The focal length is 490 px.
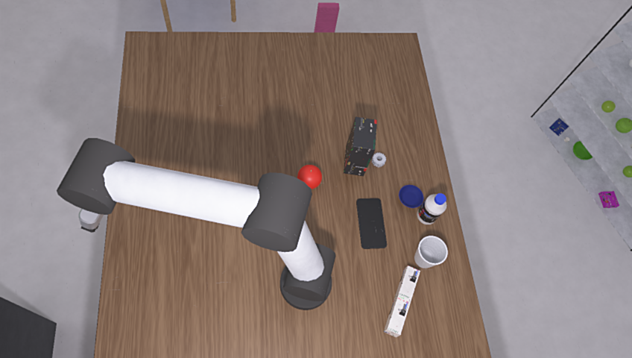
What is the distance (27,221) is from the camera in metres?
2.257

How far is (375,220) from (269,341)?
0.454 m

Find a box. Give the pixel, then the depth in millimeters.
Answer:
(360,146), 1356 millimeters

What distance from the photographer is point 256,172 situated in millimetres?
1474

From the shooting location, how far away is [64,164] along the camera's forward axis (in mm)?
2399

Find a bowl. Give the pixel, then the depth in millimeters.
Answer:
[411,196], 1490 millimeters

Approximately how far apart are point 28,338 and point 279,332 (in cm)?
112.3

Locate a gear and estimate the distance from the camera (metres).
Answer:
(376, 161), 1.513 metres

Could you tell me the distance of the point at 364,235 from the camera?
4.640 feet

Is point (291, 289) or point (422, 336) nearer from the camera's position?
point (291, 289)

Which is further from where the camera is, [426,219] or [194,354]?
[426,219]

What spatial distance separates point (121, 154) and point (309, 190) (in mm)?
380

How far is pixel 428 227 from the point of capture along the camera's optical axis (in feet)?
4.774

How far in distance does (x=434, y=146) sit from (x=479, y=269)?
1.062 m

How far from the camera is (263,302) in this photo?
1.309m

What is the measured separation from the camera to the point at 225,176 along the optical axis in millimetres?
1457

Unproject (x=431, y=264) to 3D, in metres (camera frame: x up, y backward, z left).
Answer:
(-0.230, -1.323, -0.313)

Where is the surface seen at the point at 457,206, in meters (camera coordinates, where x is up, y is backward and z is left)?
(-0.144, -2.528, -0.733)

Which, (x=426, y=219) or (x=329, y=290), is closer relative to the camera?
(x=329, y=290)

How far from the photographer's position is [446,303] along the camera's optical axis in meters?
1.360
